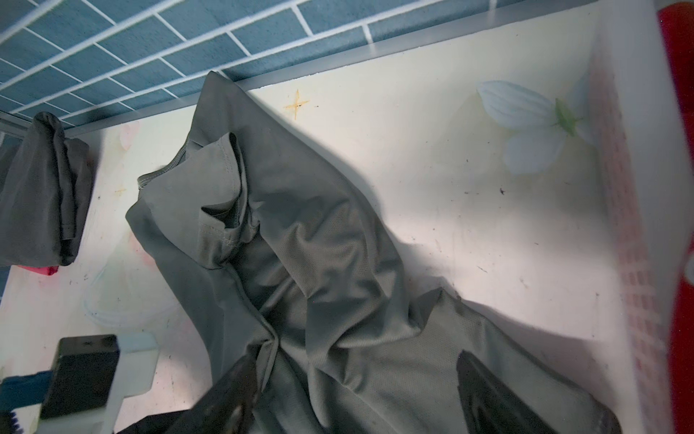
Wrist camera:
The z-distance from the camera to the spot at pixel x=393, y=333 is 19 centimeters.
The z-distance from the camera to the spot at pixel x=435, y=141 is 22 centimeters.
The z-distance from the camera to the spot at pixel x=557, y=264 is 17 centimeters.
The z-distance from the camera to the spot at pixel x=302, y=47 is 30 centimeters.
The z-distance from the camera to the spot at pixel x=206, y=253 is 27 centimeters.
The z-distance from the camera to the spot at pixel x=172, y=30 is 30 centimeters.
